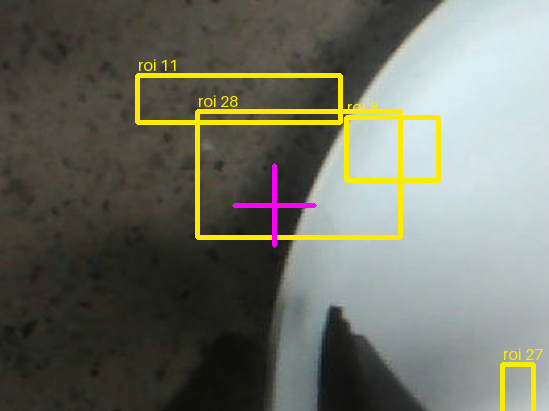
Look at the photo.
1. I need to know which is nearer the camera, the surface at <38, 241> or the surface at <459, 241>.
surface at <38, 241>
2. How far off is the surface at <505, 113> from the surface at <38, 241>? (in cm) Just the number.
9.3
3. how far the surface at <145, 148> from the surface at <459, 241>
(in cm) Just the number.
6.5
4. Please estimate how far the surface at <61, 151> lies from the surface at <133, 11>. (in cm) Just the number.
2.8
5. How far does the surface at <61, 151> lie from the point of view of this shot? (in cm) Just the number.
13.1
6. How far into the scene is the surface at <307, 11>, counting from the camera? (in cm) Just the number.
14.2
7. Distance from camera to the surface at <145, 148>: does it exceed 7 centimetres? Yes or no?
yes
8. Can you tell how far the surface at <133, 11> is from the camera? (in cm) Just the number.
13.5
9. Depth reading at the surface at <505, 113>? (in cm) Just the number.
15.1
